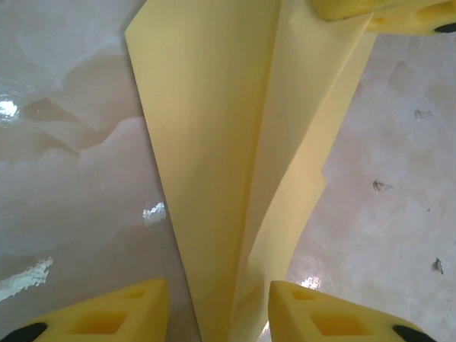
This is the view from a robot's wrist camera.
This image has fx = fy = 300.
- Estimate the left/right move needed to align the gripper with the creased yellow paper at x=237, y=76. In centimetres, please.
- 0.7 centimetres right
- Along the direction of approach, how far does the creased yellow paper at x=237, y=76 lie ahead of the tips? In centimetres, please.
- about 4.8 centimetres
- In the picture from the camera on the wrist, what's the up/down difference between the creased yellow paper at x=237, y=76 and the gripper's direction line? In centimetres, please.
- 6.0 centimetres up
